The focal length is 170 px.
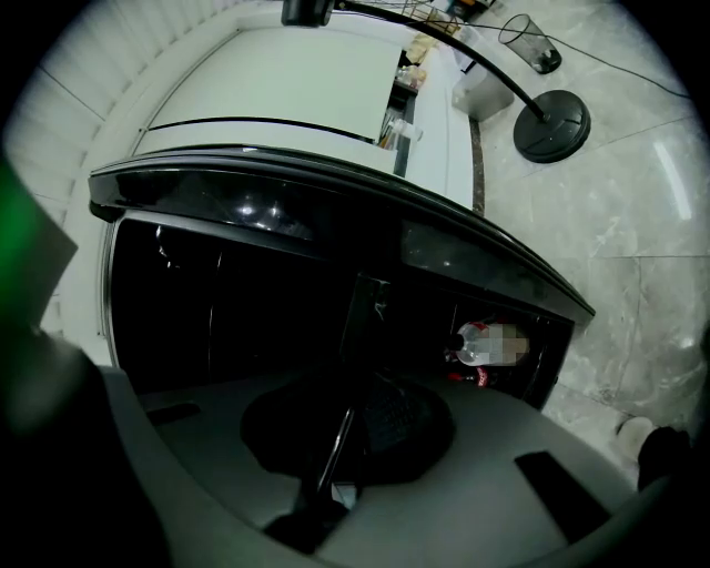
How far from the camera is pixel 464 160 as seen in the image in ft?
2.375

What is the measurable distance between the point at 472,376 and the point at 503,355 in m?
0.098

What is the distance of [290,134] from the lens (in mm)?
736

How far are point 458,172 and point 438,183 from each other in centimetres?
14.2

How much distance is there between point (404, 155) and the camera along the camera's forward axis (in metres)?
0.912

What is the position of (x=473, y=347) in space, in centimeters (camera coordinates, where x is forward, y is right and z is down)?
(25.5, 21.7, 12.5)

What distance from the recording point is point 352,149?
0.800 m

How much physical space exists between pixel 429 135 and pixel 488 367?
3.875 feet

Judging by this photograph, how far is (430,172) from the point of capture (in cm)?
78.9

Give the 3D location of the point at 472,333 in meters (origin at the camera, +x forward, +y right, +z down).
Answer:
(0.267, 0.219, 0.100)

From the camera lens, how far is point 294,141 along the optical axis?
2.439 feet

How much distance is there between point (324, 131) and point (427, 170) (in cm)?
63.2

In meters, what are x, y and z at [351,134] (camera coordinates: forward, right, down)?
(0.797, -0.019, -0.847)

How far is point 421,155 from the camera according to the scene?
842 mm

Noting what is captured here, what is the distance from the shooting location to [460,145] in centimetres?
71.4

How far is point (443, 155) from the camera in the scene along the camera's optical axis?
720mm
